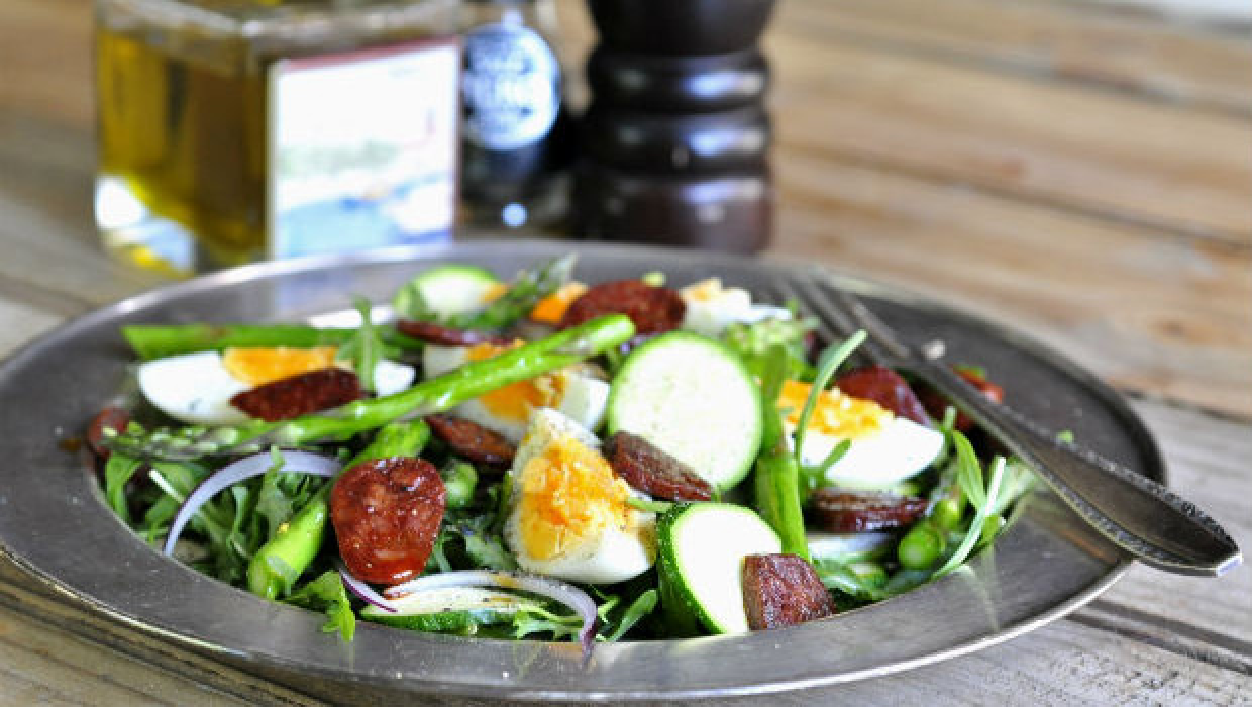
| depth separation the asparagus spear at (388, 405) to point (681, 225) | 8 inches |
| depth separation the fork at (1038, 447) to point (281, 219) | 5 inches |
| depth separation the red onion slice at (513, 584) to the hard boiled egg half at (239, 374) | 3 inches |
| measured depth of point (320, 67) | 26 inches |
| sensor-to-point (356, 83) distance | 26 inches |
